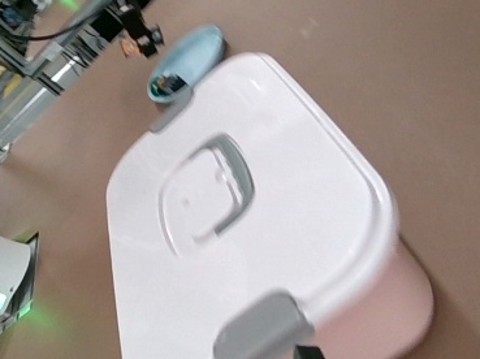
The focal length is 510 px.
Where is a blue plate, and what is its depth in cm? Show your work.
Location: (198, 50)
Edge pixels: (150, 98), (221, 31)
Span in pixels = sqrt((221 - 150)^2 + (98 - 31)^2) = 98 px
Real span: about 18.4 cm
Depth = focal length * real span / span in pixels = 510 * 18.4 / 98 = 95.8 cm
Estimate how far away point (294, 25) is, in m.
0.805
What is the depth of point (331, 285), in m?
0.314
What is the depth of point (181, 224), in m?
0.448
